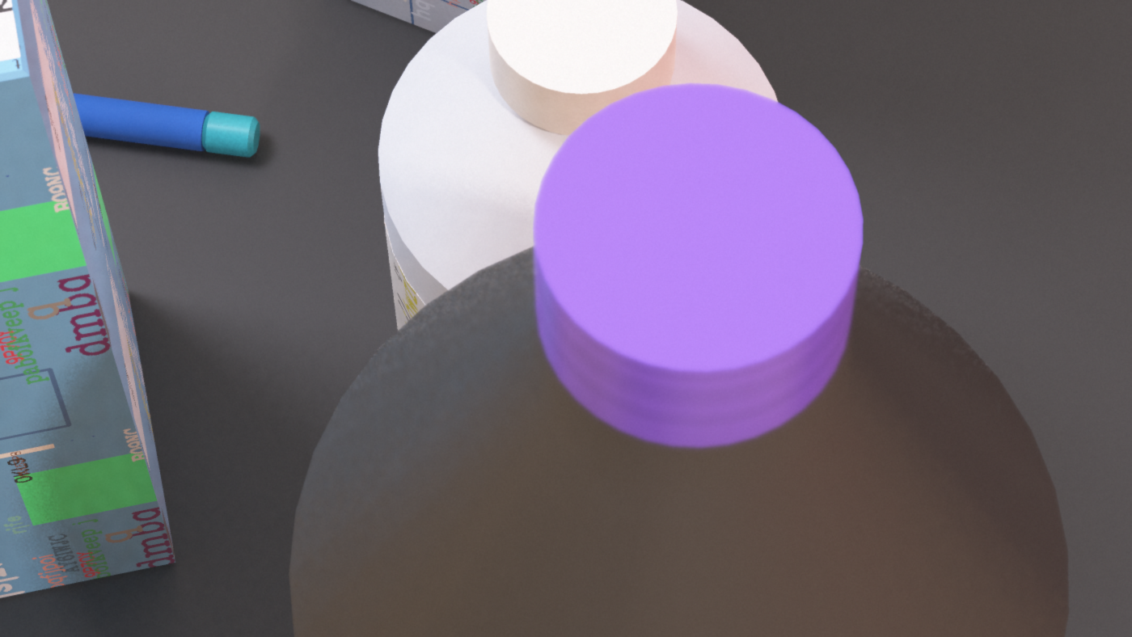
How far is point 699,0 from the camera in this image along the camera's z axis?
0.670 m

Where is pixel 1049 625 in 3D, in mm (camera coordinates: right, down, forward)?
(53, 34, 352)

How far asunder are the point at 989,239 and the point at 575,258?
1.197 feet

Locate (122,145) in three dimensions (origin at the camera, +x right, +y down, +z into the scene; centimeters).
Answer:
(-9.1, -3.6, 65.5)

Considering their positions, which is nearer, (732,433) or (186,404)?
(732,433)

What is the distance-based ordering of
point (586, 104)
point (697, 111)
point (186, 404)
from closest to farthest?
point (697, 111)
point (586, 104)
point (186, 404)

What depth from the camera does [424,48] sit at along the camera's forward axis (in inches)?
21.60

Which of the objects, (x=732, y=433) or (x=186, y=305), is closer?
(x=732, y=433)

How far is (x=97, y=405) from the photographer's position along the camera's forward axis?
548mm

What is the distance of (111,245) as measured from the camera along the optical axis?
608mm

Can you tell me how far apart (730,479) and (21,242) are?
0.218 m

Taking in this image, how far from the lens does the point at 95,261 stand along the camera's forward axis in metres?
0.533

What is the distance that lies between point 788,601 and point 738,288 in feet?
0.139

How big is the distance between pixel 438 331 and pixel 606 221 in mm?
61

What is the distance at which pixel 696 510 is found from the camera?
1.005 feet

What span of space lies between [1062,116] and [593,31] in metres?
0.185

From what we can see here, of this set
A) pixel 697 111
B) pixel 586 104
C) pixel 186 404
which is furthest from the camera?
pixel 186 404

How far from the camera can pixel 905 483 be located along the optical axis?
32.1cm

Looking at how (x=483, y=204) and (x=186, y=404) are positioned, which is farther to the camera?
(x=186, y=404)

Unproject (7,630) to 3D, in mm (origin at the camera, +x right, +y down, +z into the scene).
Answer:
(-106, 59, 606)

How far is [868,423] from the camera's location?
31.4 cm

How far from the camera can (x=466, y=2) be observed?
650 mm

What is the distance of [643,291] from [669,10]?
220 millimetres
